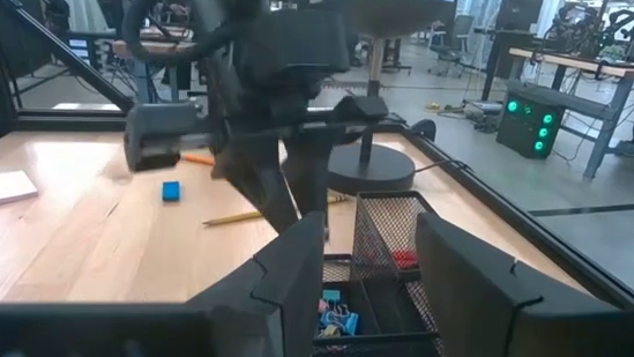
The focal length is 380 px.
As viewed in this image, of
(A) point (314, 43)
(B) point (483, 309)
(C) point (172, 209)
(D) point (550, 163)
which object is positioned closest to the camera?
(B) point (483, 309)

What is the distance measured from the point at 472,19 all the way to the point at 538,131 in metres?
1.91

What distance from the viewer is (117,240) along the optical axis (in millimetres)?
396

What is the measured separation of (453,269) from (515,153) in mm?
3328

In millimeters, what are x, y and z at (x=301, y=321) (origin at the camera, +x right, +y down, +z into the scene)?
(-3, 28, 74)

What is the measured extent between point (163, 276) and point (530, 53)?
11.215 feet

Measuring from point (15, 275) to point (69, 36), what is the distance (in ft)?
6.22

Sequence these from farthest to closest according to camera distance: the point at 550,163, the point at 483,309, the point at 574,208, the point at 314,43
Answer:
the point at 550,163, the point at 574,208, the point at 314,43, the point at 483,309

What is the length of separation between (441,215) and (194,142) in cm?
34.2

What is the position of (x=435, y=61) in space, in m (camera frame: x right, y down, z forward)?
(1.451, -1.420, 4.523)

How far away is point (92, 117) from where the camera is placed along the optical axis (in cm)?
70.6

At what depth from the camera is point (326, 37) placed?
22.2cm

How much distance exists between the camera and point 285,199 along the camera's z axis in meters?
0.23

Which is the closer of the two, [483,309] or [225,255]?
[483,309]

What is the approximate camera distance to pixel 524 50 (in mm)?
3078

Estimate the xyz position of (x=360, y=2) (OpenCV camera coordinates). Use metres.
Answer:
(0.050, -0.200, 0.426)

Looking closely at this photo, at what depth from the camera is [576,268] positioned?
370 millimetres

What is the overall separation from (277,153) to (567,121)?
3.43m

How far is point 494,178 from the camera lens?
2.52 meters

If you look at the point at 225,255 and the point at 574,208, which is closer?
the point at 225,255

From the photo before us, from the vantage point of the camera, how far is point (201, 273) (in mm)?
356

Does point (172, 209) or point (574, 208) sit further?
point (574, 208)

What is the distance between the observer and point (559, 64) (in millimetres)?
2741
